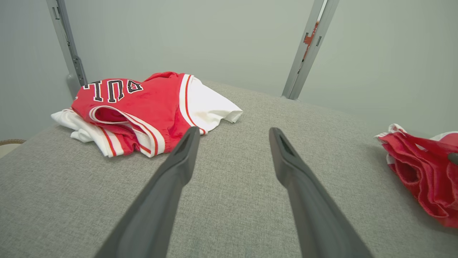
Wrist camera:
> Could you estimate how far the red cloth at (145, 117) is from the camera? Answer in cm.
24.2 cm
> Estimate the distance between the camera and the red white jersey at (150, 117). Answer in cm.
24.5 cm
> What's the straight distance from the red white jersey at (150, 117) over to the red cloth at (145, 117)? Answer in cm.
0.6 cm
